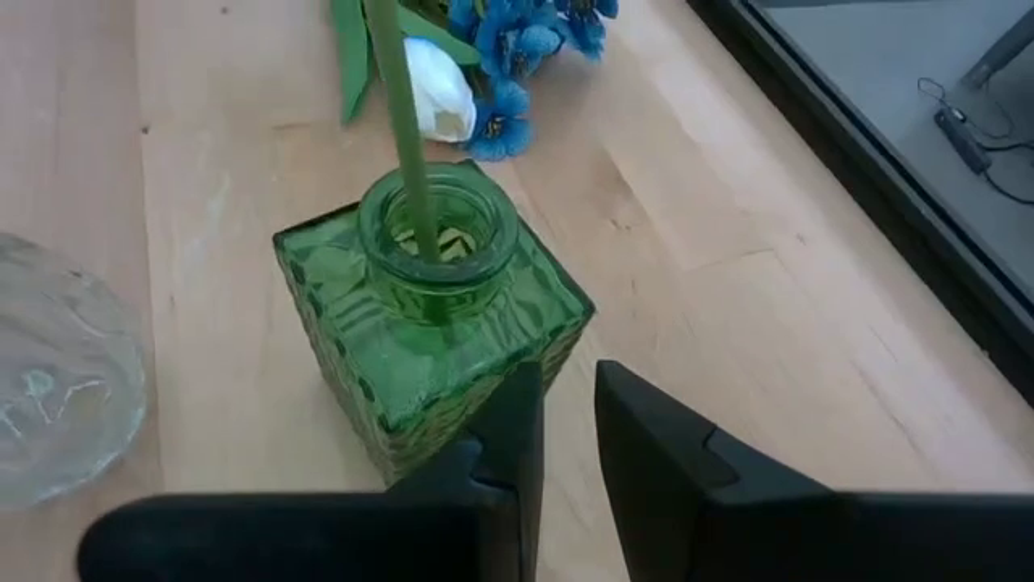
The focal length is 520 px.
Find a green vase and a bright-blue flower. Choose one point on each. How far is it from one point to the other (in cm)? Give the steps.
Green vase: at (422, 328), depth ≈ 10.4 cm
Bright-blue flower: at (501, 138), depth ≈ 22.6 cm
Offset across the image ≈ 7.5 cm
Depth offset = 22.6 − 10.4 = 12.2 cm
Distance = √(offset across the image² + depth offset²) = √(7.5² + 12.2²) = 14.3 cm
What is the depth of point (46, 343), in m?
0.107
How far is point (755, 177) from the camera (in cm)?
25.0
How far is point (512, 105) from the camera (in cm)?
22.0
